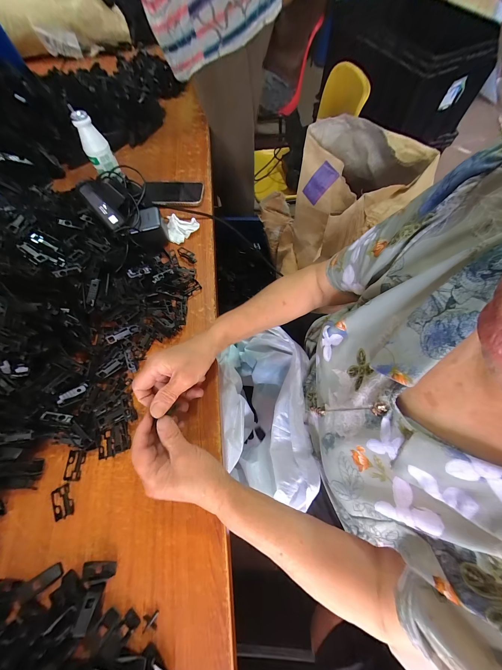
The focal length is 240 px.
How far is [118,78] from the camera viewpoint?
77.3 cm

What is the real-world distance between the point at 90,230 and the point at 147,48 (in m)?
0.93

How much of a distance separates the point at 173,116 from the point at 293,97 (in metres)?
1.10

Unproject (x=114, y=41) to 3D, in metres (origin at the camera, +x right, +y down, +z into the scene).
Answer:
(-0.485, -1.044, 0.855)

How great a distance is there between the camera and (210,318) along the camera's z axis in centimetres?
42.9

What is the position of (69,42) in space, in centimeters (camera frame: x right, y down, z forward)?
(-62.5, -100.7, 82.8)

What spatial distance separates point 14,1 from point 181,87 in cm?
65.0

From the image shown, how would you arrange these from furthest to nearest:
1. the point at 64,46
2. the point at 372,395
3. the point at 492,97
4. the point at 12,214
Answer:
the point at 492,97 → the point at 64,46 → the point at 12,214 → the point at 372,395

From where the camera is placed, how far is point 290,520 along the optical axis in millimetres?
292

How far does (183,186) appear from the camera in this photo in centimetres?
58.4

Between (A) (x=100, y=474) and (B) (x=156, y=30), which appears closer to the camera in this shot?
(A) (x=100, y=474)

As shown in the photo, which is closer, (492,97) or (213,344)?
(213,344)

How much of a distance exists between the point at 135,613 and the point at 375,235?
0.52 metres

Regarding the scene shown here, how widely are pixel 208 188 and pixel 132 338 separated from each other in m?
0.40

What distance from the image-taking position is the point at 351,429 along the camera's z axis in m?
0.26

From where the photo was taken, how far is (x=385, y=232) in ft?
0.88

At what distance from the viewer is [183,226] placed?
511 millimetres

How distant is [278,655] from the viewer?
466mm

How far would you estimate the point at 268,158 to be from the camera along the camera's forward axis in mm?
1158

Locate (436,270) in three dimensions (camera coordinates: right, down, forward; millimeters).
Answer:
(148, -51, 192)

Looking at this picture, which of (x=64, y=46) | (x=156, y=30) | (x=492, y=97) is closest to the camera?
(x=156, y=30)

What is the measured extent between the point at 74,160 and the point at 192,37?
0.40m

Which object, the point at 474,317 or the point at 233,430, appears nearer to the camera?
the point at 474,317
